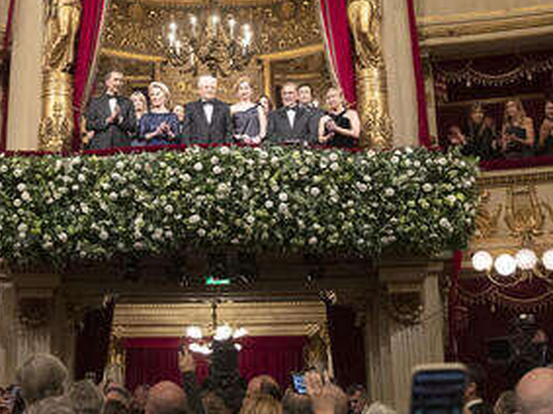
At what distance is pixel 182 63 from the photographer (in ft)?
49.4

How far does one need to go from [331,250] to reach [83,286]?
11.3 feet

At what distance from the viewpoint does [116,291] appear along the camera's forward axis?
519 inches

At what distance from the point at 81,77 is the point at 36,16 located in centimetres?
131

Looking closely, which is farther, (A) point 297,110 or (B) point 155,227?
(A) point 297,110

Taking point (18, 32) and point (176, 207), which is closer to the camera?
point (176, 207)

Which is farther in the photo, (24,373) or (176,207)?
(176,207)

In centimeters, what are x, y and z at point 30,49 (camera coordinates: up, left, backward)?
(245, 385, -1473)

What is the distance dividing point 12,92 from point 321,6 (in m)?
5.03

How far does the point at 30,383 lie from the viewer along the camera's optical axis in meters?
5.57

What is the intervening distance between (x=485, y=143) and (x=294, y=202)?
5053mm

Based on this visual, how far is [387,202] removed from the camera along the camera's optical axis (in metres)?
12.3

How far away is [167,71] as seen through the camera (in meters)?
17.5

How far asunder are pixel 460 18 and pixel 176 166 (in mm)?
6614

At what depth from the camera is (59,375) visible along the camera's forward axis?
222 inches

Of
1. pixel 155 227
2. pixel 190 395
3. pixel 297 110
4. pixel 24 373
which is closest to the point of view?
pixel 24 373

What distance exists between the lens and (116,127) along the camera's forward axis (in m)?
14.3

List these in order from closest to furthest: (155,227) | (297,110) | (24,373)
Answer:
1. (24,373)
2. (155,227)
3. (297,110)

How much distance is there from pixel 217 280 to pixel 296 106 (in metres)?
3.20

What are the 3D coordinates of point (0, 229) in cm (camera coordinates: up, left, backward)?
(-28, 348, -1208)

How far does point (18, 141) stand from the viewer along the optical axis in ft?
47.0

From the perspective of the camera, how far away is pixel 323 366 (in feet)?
49.7

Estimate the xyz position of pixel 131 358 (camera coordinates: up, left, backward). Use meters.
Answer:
(-2.38, 2.30, -15.45)
